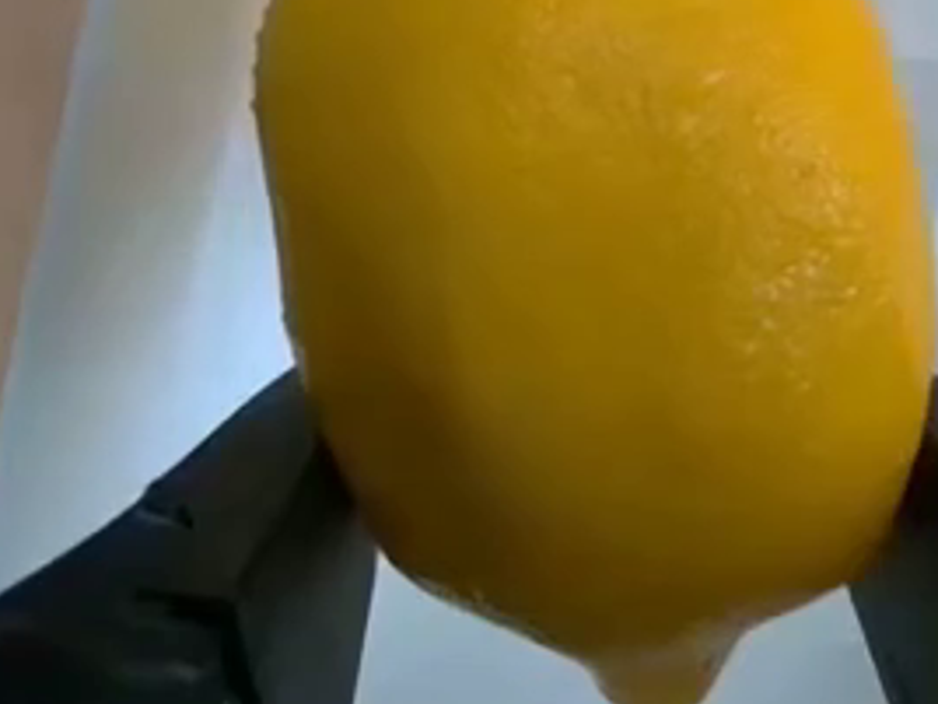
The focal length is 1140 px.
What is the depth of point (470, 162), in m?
0.071
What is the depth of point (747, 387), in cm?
7.0
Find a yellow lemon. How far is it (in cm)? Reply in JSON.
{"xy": [589, 145], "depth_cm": 7.0}
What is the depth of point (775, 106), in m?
0.071
